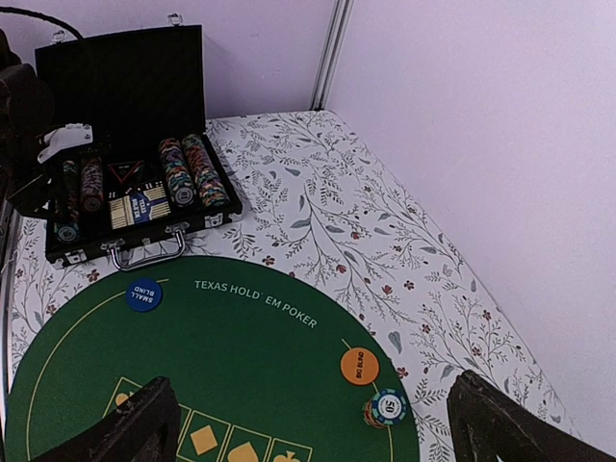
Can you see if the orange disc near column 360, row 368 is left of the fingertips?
Nope

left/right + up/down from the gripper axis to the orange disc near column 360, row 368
Right by 0.061 m and down by 0.219 m

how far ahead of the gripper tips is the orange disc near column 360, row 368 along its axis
0.199 m

